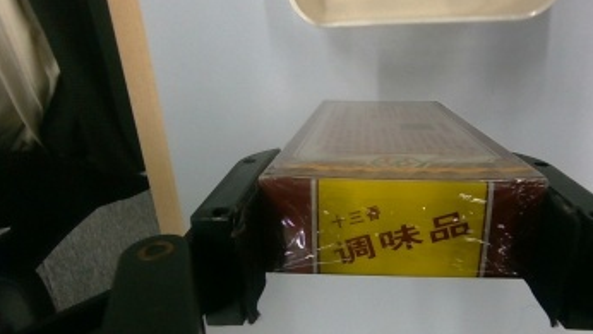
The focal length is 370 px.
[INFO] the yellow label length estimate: 3.0 centimeters.
